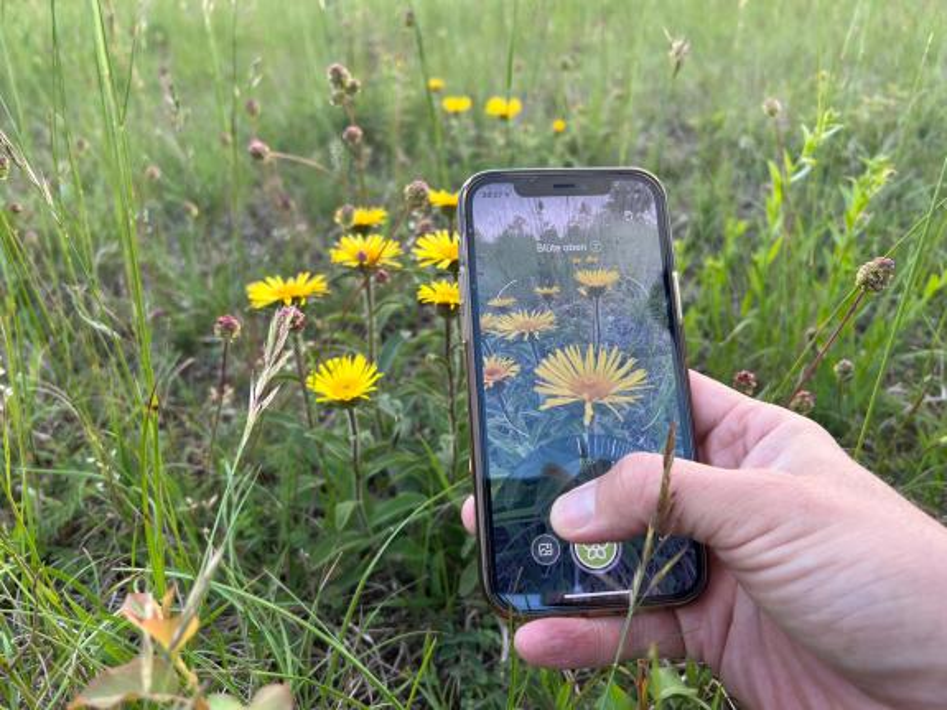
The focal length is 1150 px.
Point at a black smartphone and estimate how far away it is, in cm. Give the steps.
Pixel: (570, 376)
Endpoints: (567, 172), (573, 613)
Size in the image = sqrt((573 - 567)**2 + (613 - 172)**2) = 441 px
Physical size ~ 14.9 cm
Depth = focal length * physical size / size in the image = 1150 * 14.9 / 441 = 38.9 cm
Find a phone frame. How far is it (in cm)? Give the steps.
Pixel: (475, 373)
Endpoints: (560, 168), (560, 613)
Size in the image = 613 - 168 = 445 px
Physical size ~ 14.5 cm
Depth = focal length * physical size / size in the image = 1150 * 14.5 / 445 = 37.5 cm
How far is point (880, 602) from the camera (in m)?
0.313
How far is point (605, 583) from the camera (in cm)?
36.5
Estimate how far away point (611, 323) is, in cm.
39.4
